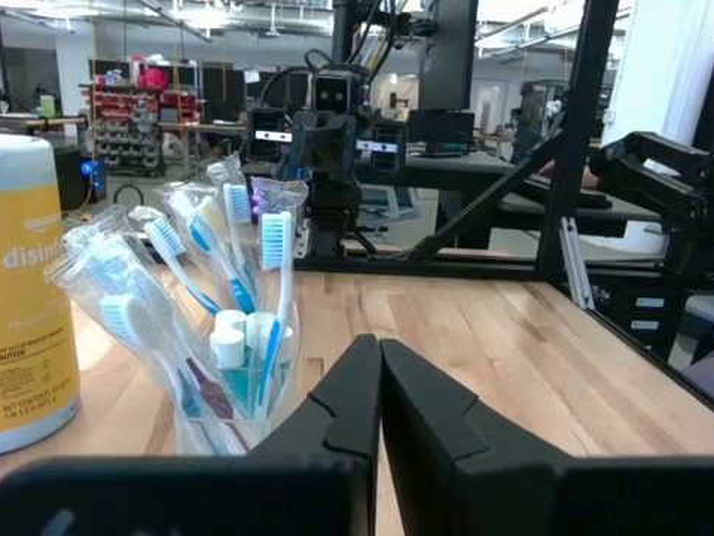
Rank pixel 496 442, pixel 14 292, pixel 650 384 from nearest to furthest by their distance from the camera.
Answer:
pixel 496 442 < pixel 14 292 < pixel 650 384

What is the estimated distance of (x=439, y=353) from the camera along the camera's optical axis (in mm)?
523

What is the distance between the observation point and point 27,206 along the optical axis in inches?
11.92

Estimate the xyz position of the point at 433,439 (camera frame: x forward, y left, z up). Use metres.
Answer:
(0.067, -0.010, -0.024)

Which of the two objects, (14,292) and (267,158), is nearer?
(14,292)

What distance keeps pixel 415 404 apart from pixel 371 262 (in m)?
0.671

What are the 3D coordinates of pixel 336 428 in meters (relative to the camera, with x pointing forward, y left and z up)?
(0.065, 0.003, -0.022)

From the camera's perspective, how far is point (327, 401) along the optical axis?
0.073m

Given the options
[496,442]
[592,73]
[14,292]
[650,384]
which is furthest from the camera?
[592,73]

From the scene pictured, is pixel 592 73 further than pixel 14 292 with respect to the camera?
Yes

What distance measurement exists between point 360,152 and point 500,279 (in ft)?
1.051

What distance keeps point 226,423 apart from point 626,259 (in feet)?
2.595

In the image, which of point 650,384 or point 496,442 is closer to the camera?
point 496,442

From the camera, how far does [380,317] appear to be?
59.7 cm

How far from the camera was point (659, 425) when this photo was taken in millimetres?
426

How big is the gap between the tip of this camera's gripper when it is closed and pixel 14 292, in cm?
30.5

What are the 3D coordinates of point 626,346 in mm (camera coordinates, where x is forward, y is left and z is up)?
(569, -312, -91)

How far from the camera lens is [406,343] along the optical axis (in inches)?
21.27

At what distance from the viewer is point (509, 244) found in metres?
0.975

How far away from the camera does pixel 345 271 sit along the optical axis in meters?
0.747

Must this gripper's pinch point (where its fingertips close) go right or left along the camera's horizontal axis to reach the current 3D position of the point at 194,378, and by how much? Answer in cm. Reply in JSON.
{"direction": "left", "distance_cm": 9.2}

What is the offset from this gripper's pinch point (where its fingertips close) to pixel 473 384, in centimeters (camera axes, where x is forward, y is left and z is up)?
(35.6, -10.6, -9.2)

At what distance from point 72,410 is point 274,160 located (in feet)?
1.137

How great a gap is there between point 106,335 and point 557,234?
0.638m

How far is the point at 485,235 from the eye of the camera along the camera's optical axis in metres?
1.007

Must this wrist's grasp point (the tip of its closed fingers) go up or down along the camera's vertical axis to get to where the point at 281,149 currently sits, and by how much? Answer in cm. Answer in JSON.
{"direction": "up", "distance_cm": 16.2}

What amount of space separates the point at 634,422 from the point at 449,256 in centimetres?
41.3
